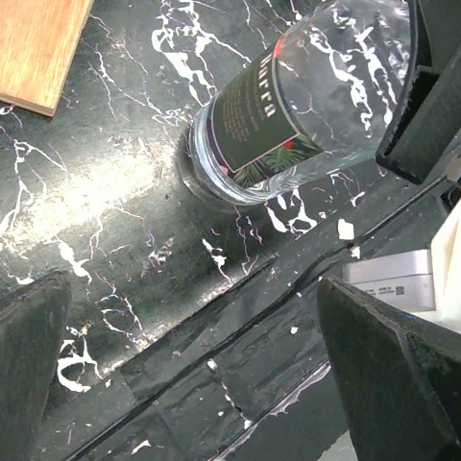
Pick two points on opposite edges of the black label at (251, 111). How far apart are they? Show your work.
Actual size: about 6.3 cm
Opposite edges: (238, 76), (276, 173)
Apparent size = sqrt((276 - 238)^2 + (173 - 76)^2) = 104 px
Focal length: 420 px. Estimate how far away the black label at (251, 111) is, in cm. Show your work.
Distance = focal length * actual size / apparent size = 420 * 6.3 / 104 = 25.4 cm
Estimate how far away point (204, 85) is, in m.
0.36
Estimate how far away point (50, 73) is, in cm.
30.1
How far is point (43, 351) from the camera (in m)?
0.12
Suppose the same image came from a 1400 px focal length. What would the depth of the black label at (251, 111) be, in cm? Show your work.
Distance = focal length * actual size / apparent size = 1400 * 6.3 / 104 = 84.8 cm
